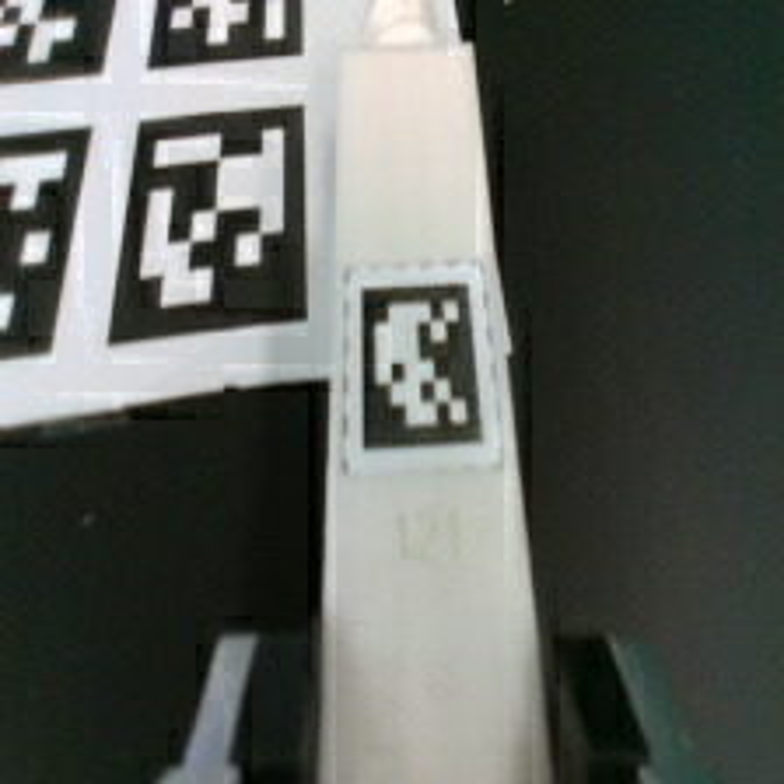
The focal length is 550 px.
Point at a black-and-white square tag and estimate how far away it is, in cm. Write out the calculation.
Location: (215, 204)
Endpoints: (129, 227), (304, 223)
Span in pixels = √((304 − 129)² + (227 − 223)²) = 175 px
Actual span ≈ 4.8 cm
Distance from the camera = focal length × actual span ÷ span in pixels = 550 × 4.8 ÷ 175 = 15.1 cm
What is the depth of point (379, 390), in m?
0.088
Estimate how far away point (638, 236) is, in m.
0.153
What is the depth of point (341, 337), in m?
0.092
